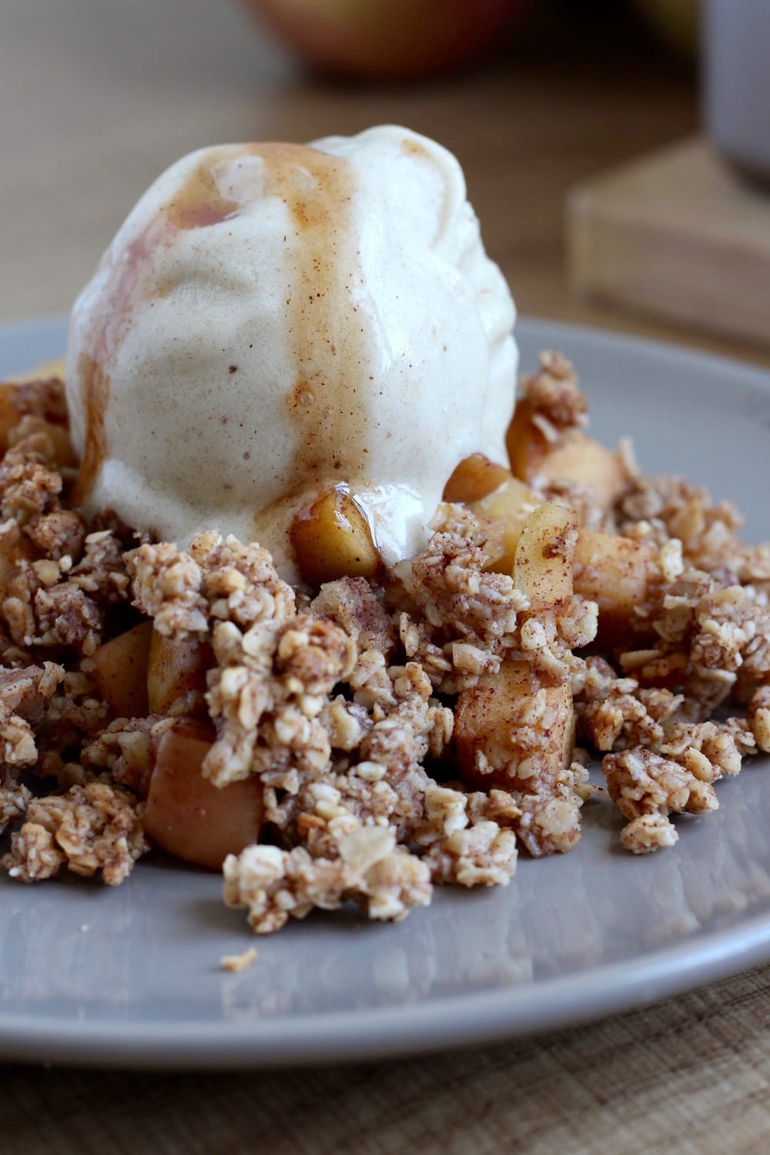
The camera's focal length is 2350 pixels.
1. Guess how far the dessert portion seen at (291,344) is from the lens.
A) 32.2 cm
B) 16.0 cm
A
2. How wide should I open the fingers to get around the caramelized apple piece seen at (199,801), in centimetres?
1.7 cm
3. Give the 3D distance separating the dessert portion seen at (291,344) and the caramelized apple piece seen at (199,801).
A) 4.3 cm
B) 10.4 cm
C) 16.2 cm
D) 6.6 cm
D
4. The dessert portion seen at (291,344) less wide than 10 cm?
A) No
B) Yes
B
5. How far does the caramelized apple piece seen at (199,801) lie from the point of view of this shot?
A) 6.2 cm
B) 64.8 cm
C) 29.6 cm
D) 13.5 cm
C
